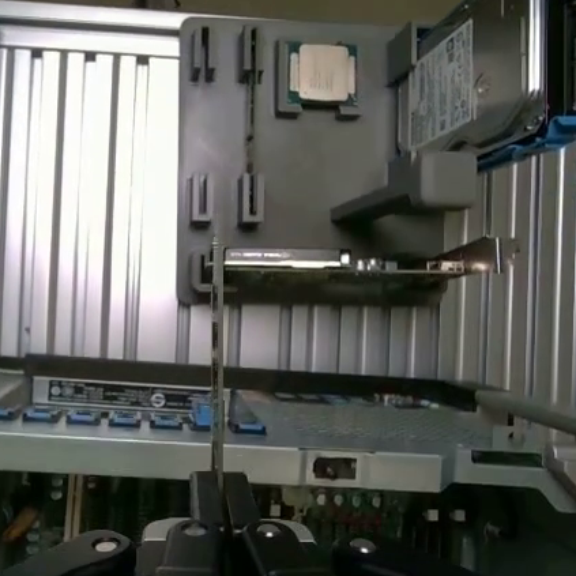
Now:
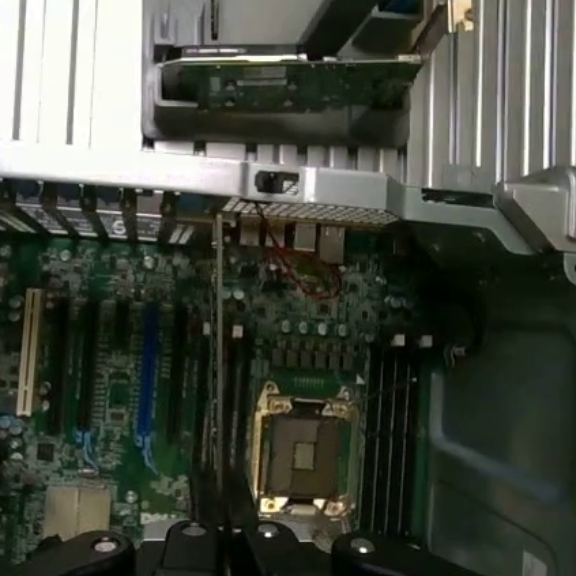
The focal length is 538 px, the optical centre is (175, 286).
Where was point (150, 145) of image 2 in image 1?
[186, 308]
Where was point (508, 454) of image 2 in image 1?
out of view
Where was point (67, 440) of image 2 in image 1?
out of view
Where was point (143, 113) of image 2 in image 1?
[180, 280]
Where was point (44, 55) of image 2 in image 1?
[80, 219]
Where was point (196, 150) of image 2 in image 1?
[230, 313]
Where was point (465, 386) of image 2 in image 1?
[497, 566]
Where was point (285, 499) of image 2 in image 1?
out of view
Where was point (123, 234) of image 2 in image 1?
hidden
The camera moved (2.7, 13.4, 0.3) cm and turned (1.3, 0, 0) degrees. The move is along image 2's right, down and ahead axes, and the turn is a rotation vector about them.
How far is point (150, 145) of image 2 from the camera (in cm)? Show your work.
Match in image 1: (186, 308)
Lens distortion: small
Corrected for the turn = (186, 308) rotated by (-1.3, 0, 0) degrees = (186, 320)
Shift in y = 320 - 145 = 175 px
Pixels from centre = 320 - 286 = 34 px
Depth = (focal length * move down - pixels from centre * move ahead) / shift = (538 * 13.4 - 34 * 0.3) / 175 = (7209.2 - 10.2) / 175 = 7199 / 175 = 41.1 cm
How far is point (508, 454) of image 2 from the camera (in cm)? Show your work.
Match in image 1: out of view, so can't triangulate
Estimated depth: about 30.8 cm
